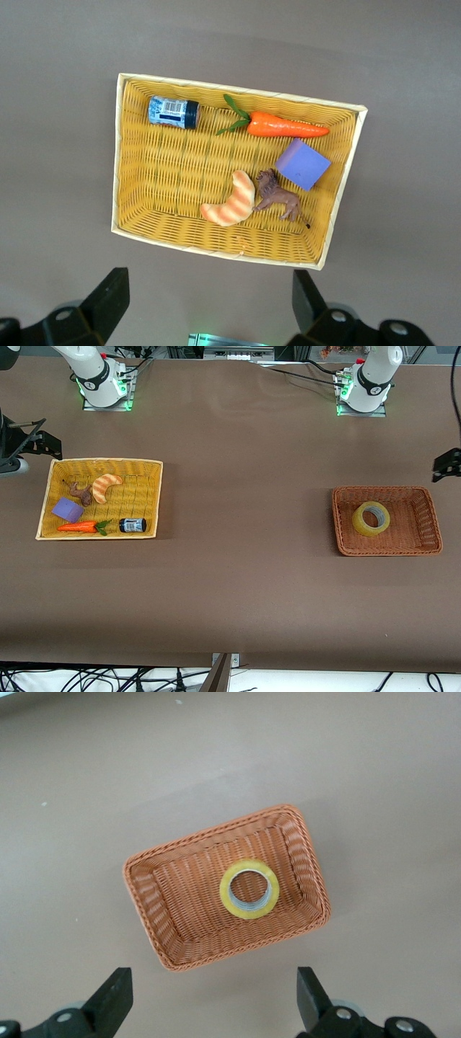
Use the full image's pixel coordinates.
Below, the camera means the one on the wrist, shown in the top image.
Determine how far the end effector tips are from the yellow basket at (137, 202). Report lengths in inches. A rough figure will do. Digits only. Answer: 16
